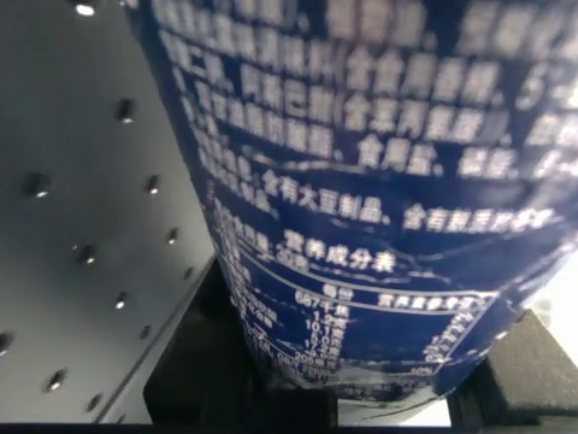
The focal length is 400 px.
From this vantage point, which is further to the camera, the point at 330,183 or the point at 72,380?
the point at 72,380

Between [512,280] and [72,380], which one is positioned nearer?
[512,280]

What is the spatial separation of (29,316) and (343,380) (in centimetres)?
7.6

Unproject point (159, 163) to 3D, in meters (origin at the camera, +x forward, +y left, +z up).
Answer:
(0.116, 0.037, 0.015)

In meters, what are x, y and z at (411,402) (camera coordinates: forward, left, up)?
(0.069, -0.022, -0.033)

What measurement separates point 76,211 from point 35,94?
2.9 centimetres

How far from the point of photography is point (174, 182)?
0.412 ft

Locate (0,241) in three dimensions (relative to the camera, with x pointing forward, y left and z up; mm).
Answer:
(81, 57, -5)

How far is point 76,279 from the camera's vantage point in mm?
104

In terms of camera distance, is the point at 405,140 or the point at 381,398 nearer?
the point at 405,140

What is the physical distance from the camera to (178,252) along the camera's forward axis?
0.472 ft

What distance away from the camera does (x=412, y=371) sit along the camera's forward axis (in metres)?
0.06

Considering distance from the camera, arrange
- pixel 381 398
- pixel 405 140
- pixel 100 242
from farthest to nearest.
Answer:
pixel 100 242, pixel 381 398, pixel 405 140

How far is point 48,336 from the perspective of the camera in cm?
10.3

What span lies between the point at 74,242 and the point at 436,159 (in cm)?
9.3

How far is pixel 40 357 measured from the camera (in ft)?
0.34

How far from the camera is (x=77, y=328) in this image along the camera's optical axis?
0.11 metres

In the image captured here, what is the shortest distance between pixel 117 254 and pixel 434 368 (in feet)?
0.30

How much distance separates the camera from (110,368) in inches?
5.21

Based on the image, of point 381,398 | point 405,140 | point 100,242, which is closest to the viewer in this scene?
point 405,140

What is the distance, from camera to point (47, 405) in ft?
0.37

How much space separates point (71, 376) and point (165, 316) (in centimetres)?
4.0
